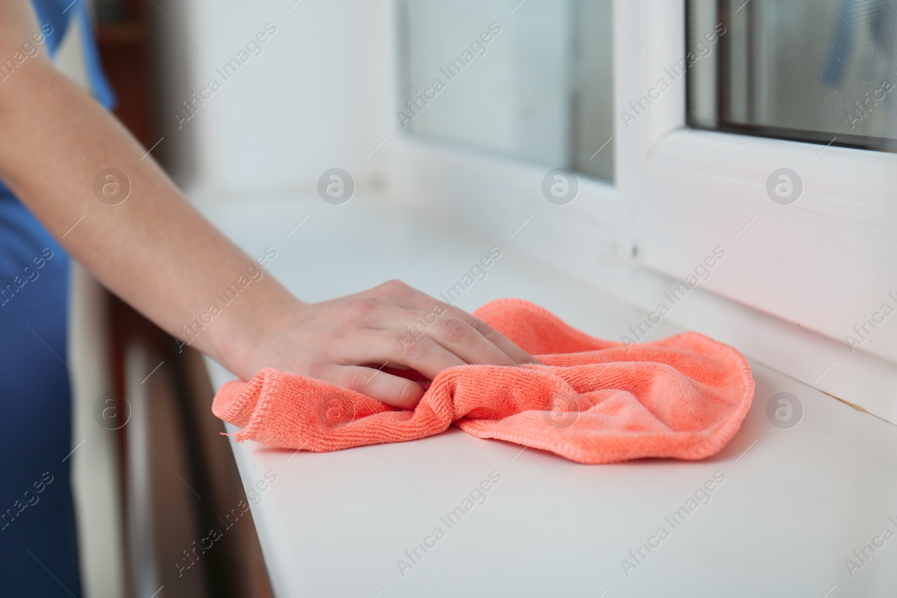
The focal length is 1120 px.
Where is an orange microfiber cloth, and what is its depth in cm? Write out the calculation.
Position in the image: (526, 398)
Endpoints: (212, 407), (750, 389)
Apparent size = sqrt((750 - 212)**2 + (407 - 389)**2) = 538 px
Physical size ~ 28.0 cm
Distance = focal length * physical size / apparent size = 1120 * 28.0 / 538 = 58.3 cm
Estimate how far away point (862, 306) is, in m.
0.594
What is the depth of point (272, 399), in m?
0.561
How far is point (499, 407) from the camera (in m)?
0.586
